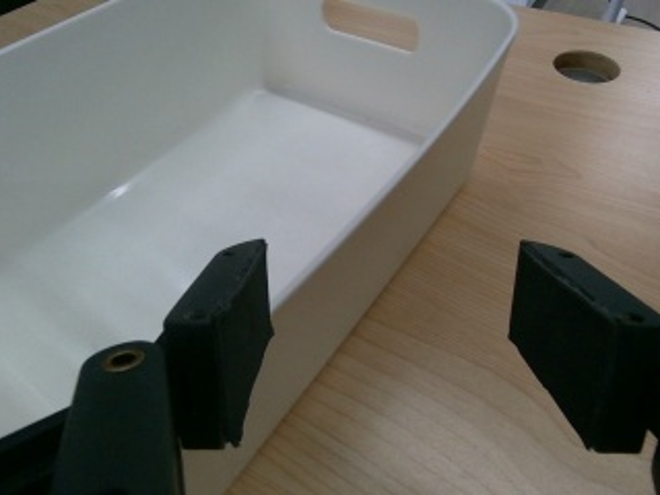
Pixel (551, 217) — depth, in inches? 10 in
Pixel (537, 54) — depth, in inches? 14 in
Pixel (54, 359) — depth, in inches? 9 in
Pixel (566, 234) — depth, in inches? 10 in
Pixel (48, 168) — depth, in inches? 10 in
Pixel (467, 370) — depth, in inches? 8 in
